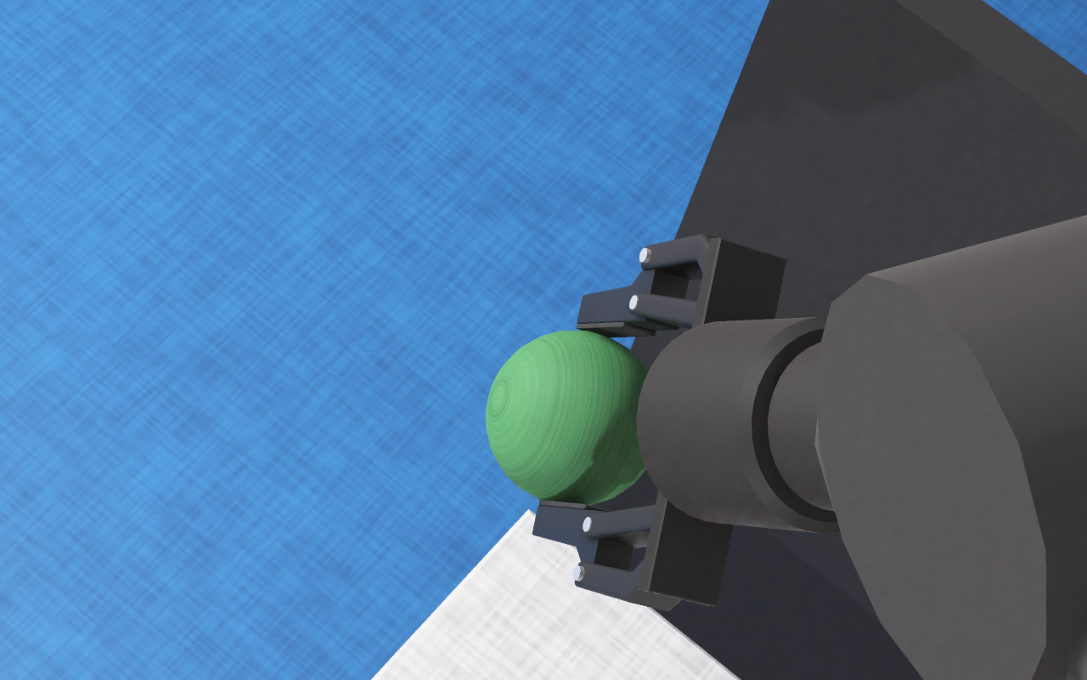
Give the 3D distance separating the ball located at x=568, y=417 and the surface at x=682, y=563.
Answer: Roughly 3.0 in.
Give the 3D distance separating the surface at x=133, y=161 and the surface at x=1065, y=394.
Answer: Roughly 54.2 in.
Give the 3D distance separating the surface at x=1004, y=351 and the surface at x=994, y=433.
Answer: Roughly 0.7 in.
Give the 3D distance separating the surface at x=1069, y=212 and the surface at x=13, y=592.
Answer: Roughly 40.5 in.
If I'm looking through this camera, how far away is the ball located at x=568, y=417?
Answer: The ball located at x=568, y=417 sits about 29.4 in away.
